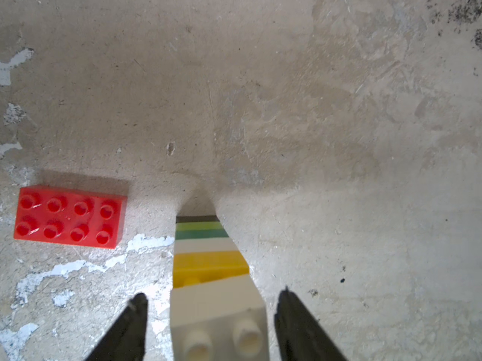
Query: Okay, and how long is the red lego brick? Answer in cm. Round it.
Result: About 7 cm
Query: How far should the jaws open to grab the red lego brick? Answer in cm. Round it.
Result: About 3 cm
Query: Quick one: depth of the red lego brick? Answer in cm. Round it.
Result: About 17 cm
